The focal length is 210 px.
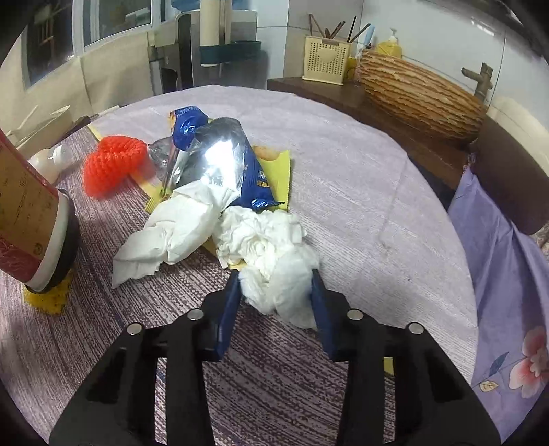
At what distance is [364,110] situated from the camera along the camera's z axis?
0.385 metres

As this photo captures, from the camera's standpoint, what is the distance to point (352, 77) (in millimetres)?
597

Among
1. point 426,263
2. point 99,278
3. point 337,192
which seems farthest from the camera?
point 337,192

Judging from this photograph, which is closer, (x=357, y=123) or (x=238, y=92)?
(x=357, y=123)

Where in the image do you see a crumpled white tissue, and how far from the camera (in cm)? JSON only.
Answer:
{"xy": [274, 261], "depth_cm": 11.3}

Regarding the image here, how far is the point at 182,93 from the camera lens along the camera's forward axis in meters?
0.381

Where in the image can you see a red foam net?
(115,164)

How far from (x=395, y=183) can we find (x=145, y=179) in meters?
0.277

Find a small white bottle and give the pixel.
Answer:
(50, 160)

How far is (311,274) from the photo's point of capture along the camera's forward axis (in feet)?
0.358

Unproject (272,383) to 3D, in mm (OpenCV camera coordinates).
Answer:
(-2, 91, 93)

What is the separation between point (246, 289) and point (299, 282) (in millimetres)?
29

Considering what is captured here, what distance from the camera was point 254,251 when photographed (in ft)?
0.404

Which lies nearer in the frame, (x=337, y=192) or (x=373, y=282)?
(x=373, y=282)

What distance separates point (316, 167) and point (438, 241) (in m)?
0.151

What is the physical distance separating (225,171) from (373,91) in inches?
17.28

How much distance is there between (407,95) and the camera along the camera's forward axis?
0.304 metres

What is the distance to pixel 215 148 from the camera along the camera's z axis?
15.4 cm

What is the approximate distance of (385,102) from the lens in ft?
1.206

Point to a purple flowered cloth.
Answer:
(508, 308)

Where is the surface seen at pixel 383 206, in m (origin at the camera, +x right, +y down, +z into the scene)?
(0.106, -0.015, 0.186)
